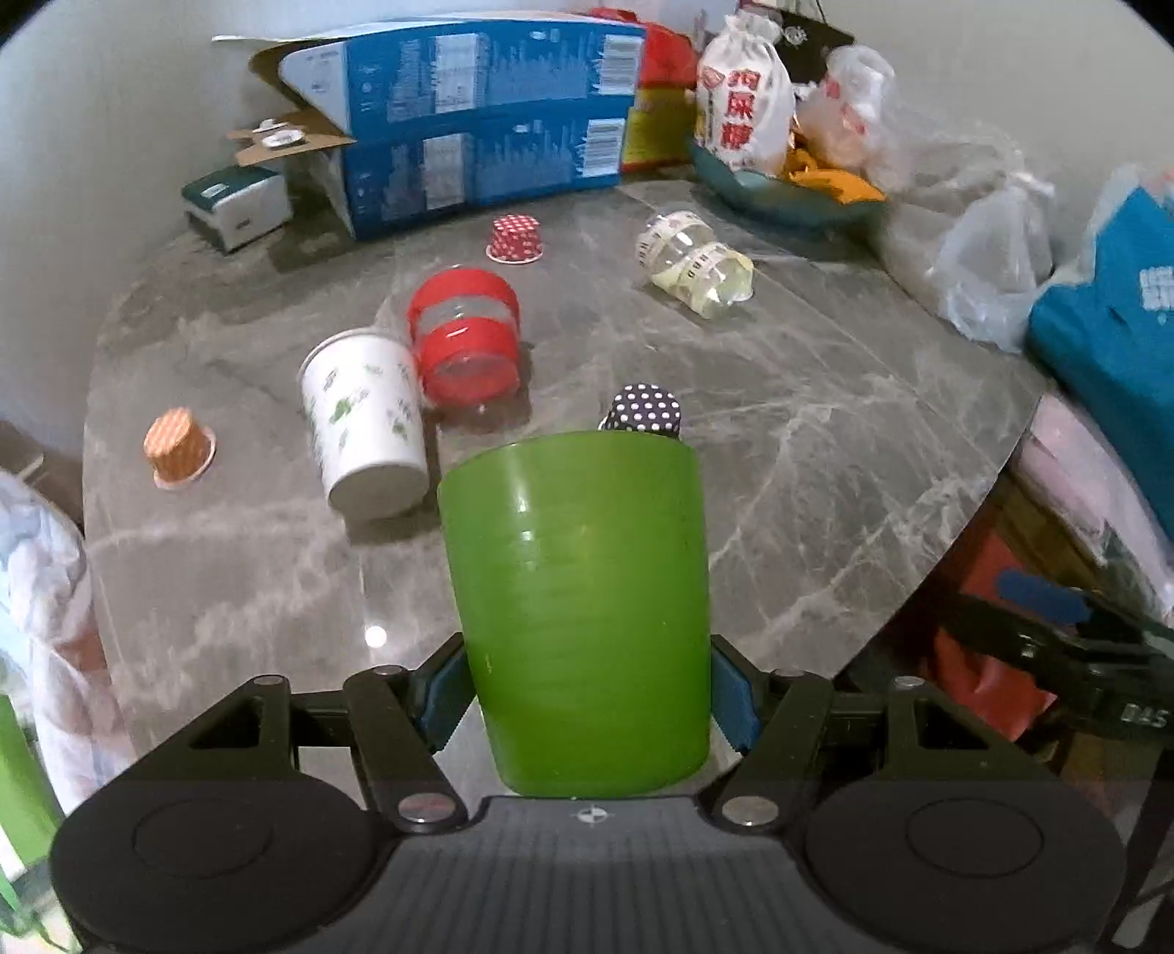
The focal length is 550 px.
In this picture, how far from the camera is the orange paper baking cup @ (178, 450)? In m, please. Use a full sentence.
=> Measured from the camera, the orange paper baking cup @ (178, 450) is 0.26 m away.
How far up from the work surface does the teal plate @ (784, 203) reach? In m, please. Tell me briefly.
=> The teal plate @ (784, 203) stands 0.06 m high.
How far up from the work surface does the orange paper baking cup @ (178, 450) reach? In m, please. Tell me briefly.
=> The orange paper baking cup @ (178, 450) stands 0.03 m high.
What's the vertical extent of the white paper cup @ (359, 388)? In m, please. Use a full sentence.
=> In this pose, the height of the white paper cup @ (359, 388) is 0.07 m.
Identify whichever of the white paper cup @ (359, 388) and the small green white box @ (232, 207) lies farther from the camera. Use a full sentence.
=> Out of the white paper cup @ (359, 388) and the small green white box @ (232, 207), the one further from the camera is the small green white box.
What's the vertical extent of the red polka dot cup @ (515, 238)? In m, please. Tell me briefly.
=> The red polka dot cup @ (515, 238) stands 0.03 m high.
